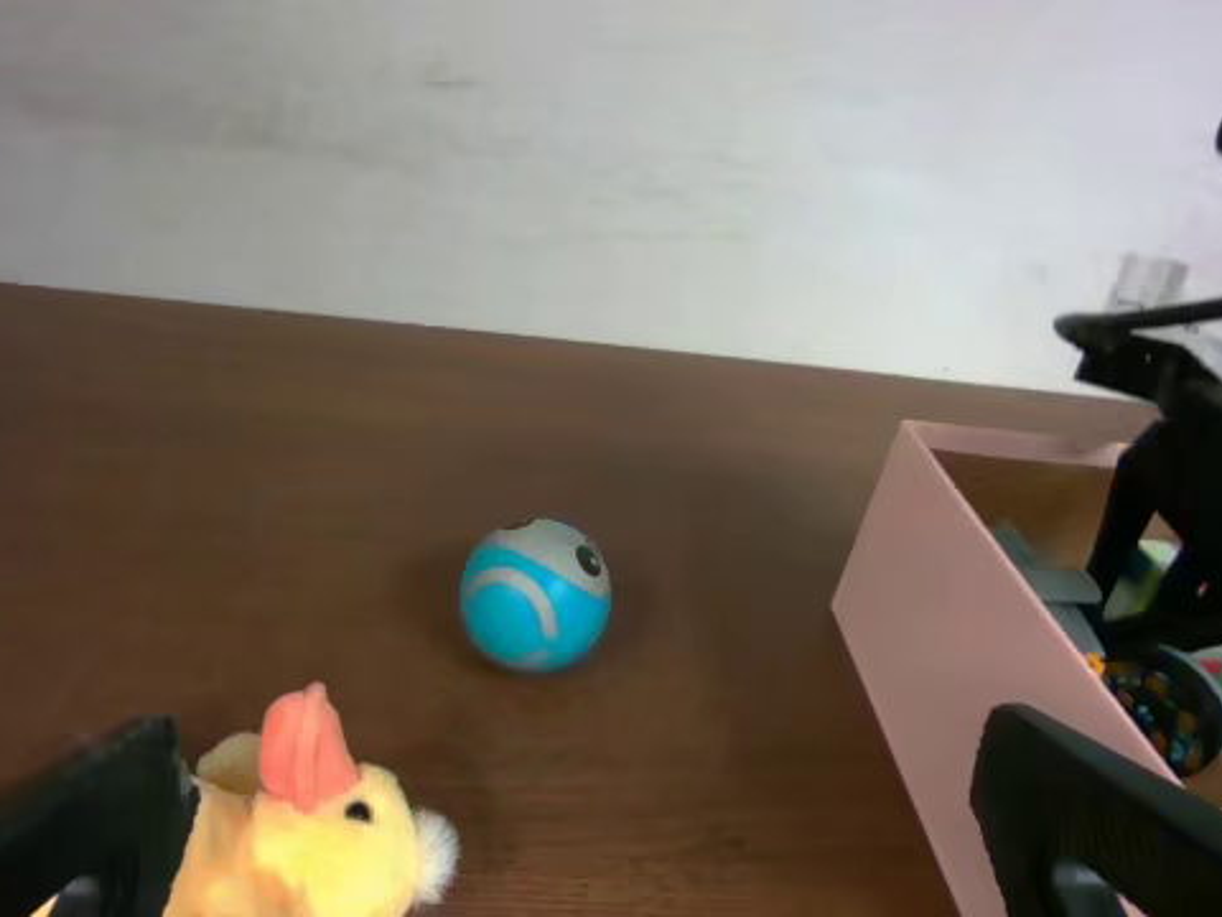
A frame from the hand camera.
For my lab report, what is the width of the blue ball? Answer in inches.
2.2
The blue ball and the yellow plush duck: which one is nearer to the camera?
yellow plush duck
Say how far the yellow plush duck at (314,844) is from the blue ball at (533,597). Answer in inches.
4.4
